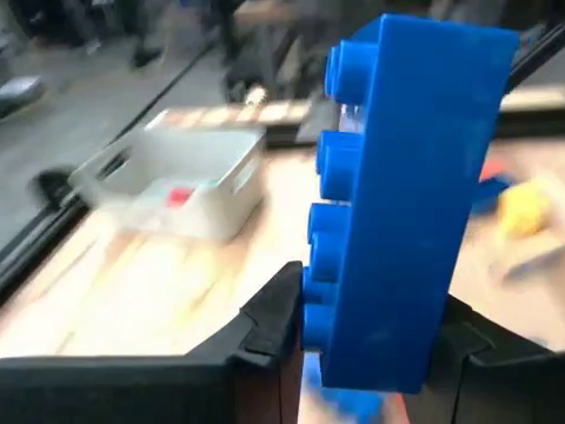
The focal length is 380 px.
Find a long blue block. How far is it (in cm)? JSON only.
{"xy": [418, 70], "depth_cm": 5.5}
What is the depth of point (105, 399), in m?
0.036
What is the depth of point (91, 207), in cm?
52.7
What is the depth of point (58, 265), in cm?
44.0
